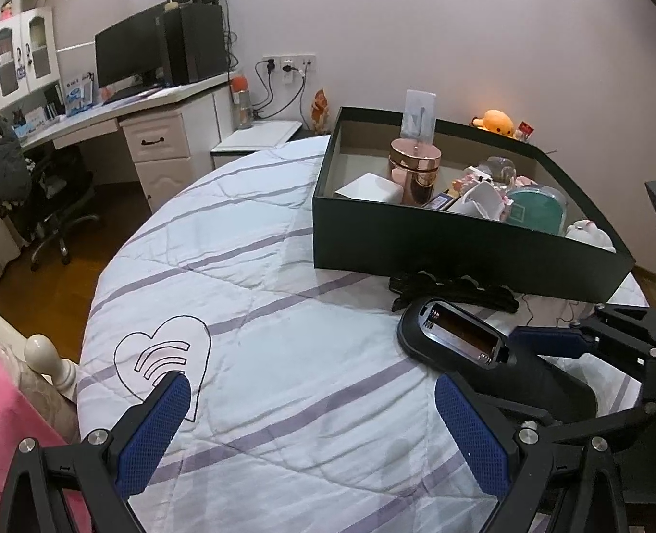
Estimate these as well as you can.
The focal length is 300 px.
Query: Find the distance between the spot at [280, 350] and the camera. Measure in cm. Round it.
Result: 15
Query: Of the two, the spot at [297, 133] and the spot at [300, 350], which is closest to the camera?
Result: spot at [300, 350]
Query: Tell me how far into the scene the spot at [234, 436] sits, measured from the camera. Measure in cm. Round it.
Result: 11
Query: Find the depth of the spot at [399, 531]. Measure in cm. Round it.
Result: 8
Query: please estimate depth for the spot at [255, 175]
Measure in cm. Round it.
Result: 30
Query: Give me the direct distance from the spot at [234, 436] to the spot at [300, 350]. Measure in cm. Round it.
Result: 6
Query: How far does the spot at [286, 347] lie from the point of view of this shot, in cm? Round it.
Result: 15
